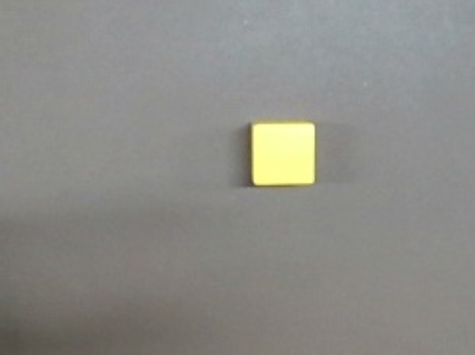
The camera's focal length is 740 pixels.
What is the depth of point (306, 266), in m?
0.67
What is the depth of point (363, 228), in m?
0.67
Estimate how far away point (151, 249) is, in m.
0.67
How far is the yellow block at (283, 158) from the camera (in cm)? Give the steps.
Real span ≈ 5.2 cm
Edge pixels: (283, 123), (283, 184)
Span in the image = 184 - 123 = 61 px
Distance from the camera = focal length * real span / span in the image = 740 * 5.2 / 61 = 63.1 cm
